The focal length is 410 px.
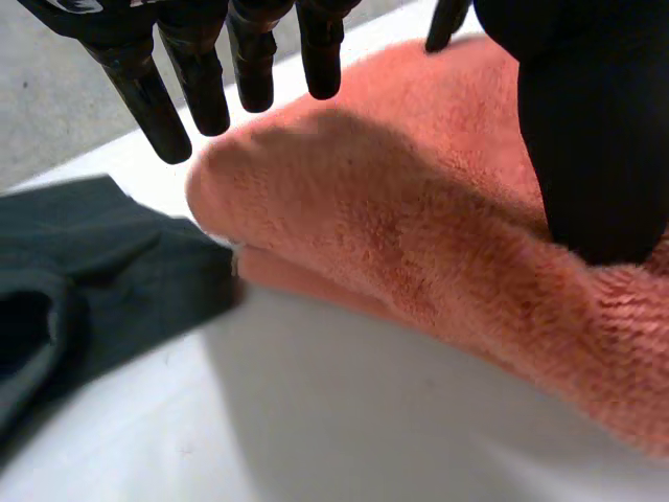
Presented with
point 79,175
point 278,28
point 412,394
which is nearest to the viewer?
point 412,394

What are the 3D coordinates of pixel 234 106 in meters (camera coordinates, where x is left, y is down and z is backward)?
(0.124, -0.183, -0.503)

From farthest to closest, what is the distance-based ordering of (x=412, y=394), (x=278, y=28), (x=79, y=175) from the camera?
(x=278, y=28), (x=79, y=175), (x=412, y=394)

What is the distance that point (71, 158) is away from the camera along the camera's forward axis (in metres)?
0.567

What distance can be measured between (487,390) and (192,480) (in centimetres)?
14.3

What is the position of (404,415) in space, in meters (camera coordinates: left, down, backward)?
(-0.032, 0.076, -0.192)

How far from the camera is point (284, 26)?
2.054ft

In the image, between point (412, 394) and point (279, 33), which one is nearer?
point (412, 394)

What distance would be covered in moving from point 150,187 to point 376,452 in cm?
29.5

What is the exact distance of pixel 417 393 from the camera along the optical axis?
19.8 cm

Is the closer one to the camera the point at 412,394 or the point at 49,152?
the point at 412,394

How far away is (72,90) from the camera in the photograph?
0.538m

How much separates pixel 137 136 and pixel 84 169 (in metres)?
0.088

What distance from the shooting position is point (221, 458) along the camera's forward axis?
192mm

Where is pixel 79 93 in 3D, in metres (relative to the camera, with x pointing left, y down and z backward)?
(0.341, -0.215, -0.543)

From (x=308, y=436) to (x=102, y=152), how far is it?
1.667ft

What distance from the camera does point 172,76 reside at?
0.584 m

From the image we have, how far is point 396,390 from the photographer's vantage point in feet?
0.658

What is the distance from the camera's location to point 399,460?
179mm

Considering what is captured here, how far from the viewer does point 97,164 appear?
487 mm

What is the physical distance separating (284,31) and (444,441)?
0.633 metres

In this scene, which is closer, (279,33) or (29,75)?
(29,75)

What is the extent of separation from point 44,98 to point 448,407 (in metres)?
0.611
